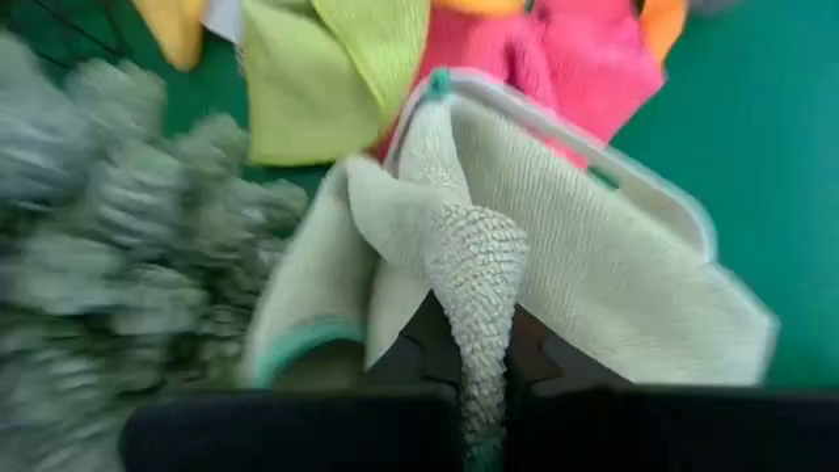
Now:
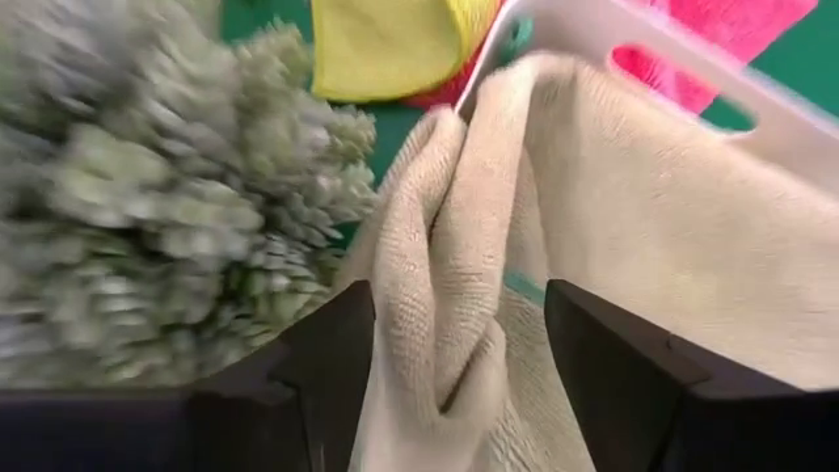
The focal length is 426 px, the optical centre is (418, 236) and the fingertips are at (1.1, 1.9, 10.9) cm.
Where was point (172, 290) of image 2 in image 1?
[124, 363]
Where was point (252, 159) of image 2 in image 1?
[194, 242]
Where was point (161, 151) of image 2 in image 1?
[112, 243]
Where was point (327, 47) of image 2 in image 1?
[262, 119]
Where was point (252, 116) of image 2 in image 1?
[192, 206]
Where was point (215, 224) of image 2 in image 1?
[162, 303]
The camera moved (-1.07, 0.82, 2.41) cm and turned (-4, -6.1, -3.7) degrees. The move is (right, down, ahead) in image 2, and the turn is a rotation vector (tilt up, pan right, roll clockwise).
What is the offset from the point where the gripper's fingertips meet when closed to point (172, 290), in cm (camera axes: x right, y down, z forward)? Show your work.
Same point in image 1: (124, 363)
Lens distortion: small, but there's too little parallax to triangulate reliably
Depth: about 9.6 cm
Right of the camera = (x - centre x) * depth / focal length = (172 - 418) * 9.6 / 426 = -5.5 cm
Down from the camera = (y - centre y) * depth / focal length = (290 - 236) * 9.6 / 426 = 1.2 cm
From the fingertips = (right, down, depth) - fingertips = (-5.5, 1.2, 9.6) - (1.1, 1.9, 10.9) = (-6.6, -0.7, -1.3) cm
Would the fingertips close on that exact spot? no
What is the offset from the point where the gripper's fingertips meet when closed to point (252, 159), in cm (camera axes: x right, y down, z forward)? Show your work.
Same point in image 1: (194, 242)
Lens distortion: small
Without the rotation = (194, 242) rotated by (4, 6.1, 3.7) degrees = (250, 200)
Shift in y = 200 - 159 = 41 px
Pixels from centre = 200 - 236 = -36 px
Depth = (focal length * move down - pixels from centre * move ahead) / shift = (426 * 0.82 - (-36) * 2.41) / 41 = (349.32 - (-86.76)) / 41 = 436.08 / 41 = 10.6 cm
Right of the camera = (x - centre x) * depth / focal length = (252 - 418) * 10.6 / 426 = -4.1 cm
Down from the camera = (y - centre y) * depth / focal length = (159 - 236) * 10.6 / 426 = -1.9 cm
From the fingertips = (right, down, depth) - fingertips = (-4.1, -1.9, 10.6) - (1.1, 1.9, 10.9) = (-5.2, -3.8, -0.3) cm
Would the fingertips close on that exact spot? no
